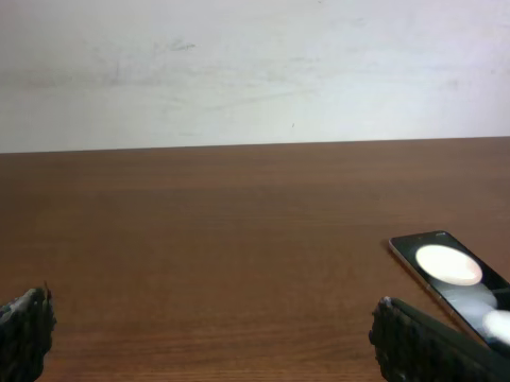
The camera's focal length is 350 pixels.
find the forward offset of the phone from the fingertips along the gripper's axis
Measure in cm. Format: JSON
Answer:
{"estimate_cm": 14.0}
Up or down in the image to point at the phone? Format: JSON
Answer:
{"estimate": "down"}
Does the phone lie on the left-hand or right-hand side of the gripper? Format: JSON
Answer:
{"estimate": "right"}
